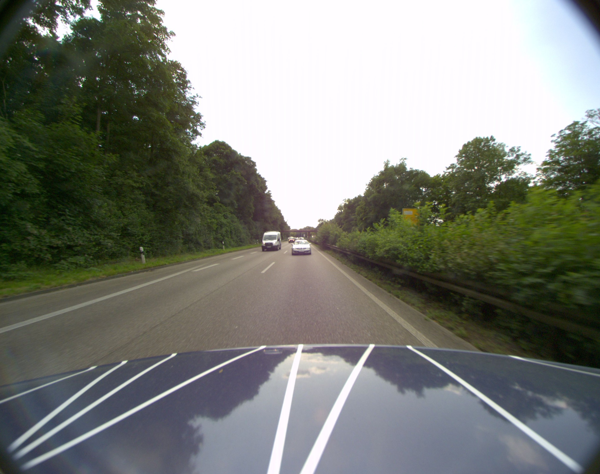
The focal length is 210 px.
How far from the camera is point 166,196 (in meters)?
16.6

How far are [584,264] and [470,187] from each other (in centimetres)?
3712

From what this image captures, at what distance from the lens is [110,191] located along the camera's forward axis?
14.8 m

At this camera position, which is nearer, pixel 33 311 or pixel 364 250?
pixel 33 311

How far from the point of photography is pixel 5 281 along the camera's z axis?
7.40 metres

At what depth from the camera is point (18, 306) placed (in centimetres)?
589

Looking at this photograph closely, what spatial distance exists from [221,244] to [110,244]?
1725cm

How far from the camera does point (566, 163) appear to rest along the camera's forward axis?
31838mm

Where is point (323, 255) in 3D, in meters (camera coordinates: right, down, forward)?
(2.03, 1.43, 18.73)

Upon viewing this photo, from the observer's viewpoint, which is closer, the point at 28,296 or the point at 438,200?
the point at 28,296

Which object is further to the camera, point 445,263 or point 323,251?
point 323,251

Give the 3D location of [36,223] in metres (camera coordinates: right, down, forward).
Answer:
(-11.62, -0.67, 9.25)

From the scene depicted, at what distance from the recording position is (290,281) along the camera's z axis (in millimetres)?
8033

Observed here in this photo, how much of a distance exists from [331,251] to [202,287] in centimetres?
1476

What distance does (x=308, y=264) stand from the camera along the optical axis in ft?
42.3

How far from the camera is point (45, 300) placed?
6.42 m

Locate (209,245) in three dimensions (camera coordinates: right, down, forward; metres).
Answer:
(-10.74, 0.69, 24.55)

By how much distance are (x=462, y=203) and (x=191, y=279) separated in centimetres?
3355

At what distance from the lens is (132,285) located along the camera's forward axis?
8271mm

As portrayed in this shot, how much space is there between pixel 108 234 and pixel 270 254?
39.4 ft

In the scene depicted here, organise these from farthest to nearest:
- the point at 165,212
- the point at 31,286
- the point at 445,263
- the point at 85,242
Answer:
the point at 165,212, the point at 85,242, the point at 31,286, the point at 445,263

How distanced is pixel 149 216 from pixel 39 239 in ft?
23.7

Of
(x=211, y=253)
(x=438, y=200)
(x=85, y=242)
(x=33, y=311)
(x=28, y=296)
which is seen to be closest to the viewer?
(x=33, y=311)
